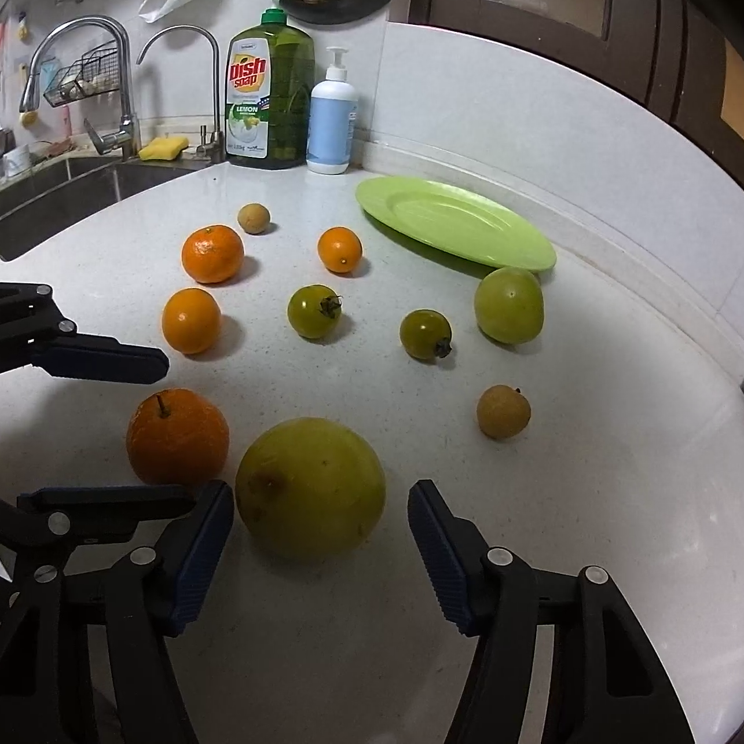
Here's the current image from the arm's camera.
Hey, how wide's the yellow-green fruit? Around 4.5 cm, I'd say.
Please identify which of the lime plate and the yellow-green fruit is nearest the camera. Going with the yellow-green fruit.
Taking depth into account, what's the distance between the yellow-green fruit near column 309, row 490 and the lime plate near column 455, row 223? Around 34.6 cm, point to point.
